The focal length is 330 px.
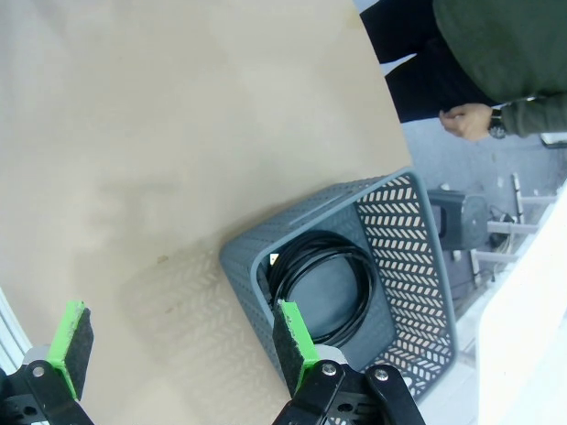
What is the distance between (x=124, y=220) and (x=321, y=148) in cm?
24.3

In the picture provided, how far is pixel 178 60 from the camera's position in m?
0.372

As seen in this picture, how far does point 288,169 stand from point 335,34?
0.614 ft

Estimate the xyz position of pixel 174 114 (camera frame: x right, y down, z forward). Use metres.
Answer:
(-0.128, -0.116, 0.369)

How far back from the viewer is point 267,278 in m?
0.375

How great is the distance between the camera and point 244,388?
0.360 meters

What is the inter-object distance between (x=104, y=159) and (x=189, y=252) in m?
0.154

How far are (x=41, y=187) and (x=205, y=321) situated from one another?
25.5 centimetres

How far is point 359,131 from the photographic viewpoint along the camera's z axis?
37.5 centimetres

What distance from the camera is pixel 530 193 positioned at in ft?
5.740

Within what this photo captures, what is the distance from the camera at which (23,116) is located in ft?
1.005

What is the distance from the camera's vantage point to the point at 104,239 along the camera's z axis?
35.5 centimetres

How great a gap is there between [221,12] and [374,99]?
0.739 feet

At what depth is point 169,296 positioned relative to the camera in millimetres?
361

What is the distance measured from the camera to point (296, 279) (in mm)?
369

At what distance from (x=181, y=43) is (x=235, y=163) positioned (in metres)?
0.176

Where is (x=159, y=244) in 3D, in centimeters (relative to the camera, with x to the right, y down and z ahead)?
(-14.1, 3.6, 36.3)

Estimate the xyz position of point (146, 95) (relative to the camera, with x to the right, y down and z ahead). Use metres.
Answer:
(-0.167, -0.144, 0.369)
